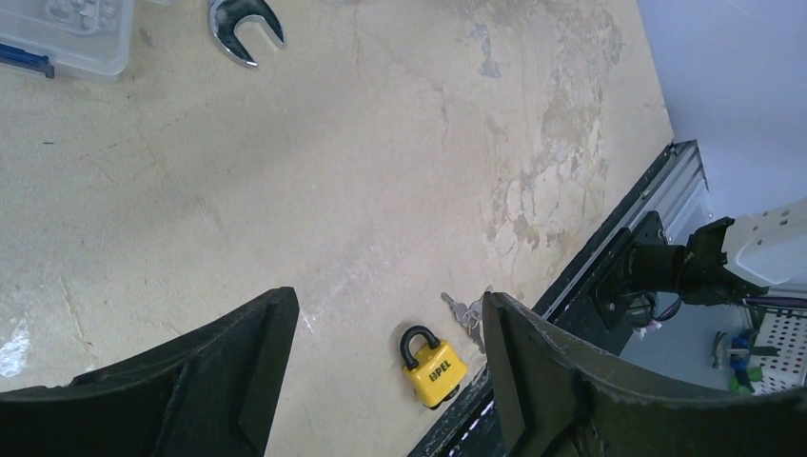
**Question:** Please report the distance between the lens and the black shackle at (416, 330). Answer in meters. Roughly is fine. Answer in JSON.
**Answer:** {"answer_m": 0.35}

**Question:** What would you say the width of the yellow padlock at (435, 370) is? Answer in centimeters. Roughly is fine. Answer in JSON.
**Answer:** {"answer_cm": 4}

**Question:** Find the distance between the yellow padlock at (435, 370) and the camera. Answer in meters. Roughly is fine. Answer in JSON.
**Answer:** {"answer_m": 0.34}

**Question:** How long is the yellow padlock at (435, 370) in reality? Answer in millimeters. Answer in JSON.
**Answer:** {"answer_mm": 68}

